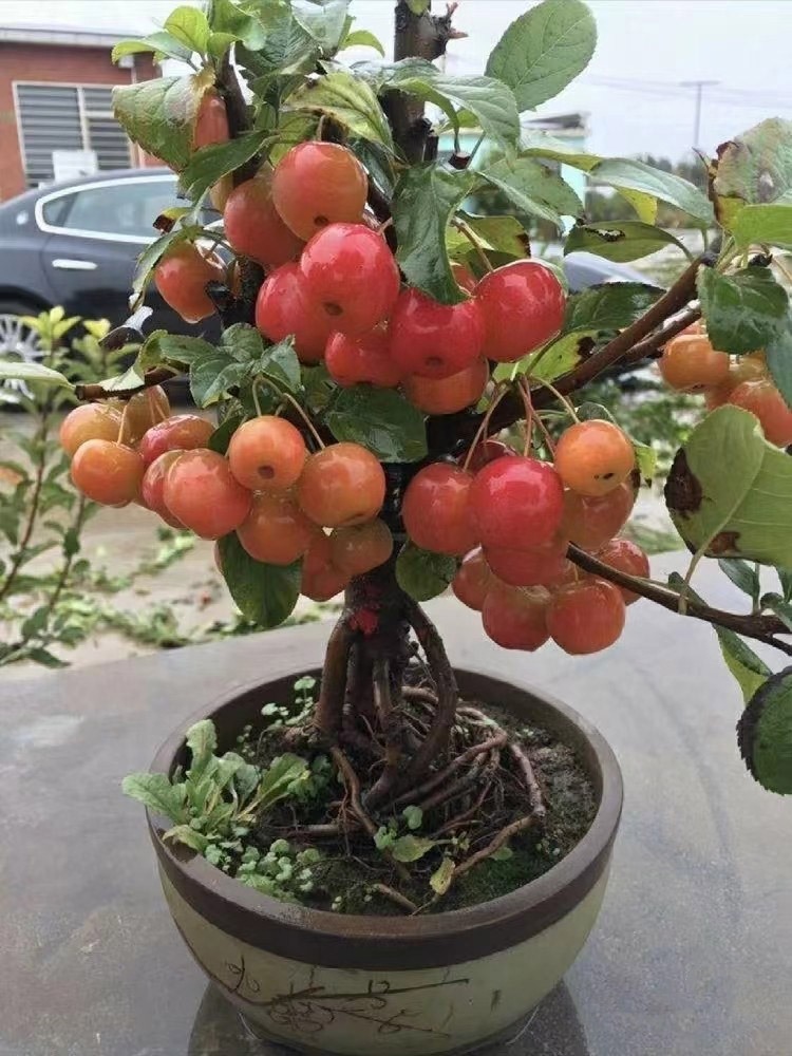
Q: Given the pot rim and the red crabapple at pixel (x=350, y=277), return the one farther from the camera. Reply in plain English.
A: The pot rim sits farther back.
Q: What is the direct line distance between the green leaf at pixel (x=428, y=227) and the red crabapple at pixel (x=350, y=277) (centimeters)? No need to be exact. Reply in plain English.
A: Around 4 centimeters.
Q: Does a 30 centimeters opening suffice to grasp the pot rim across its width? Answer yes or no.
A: Yes
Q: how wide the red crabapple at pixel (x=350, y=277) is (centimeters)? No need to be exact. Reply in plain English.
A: Maybe 4 centimeters.
